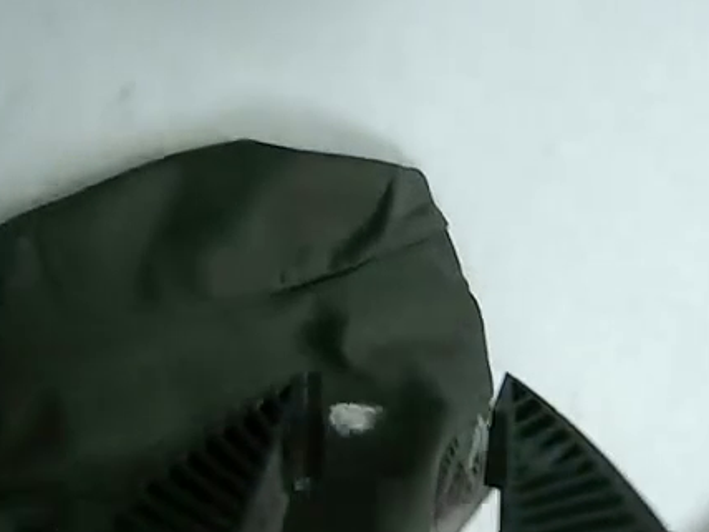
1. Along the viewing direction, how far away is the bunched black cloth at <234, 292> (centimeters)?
21.2 cm
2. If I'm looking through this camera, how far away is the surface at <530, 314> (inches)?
9.3 in
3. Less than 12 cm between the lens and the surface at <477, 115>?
no
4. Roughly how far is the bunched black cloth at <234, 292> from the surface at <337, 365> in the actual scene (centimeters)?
3.6 cm
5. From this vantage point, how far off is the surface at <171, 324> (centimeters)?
21.3 cm
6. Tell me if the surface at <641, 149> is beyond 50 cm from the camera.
no
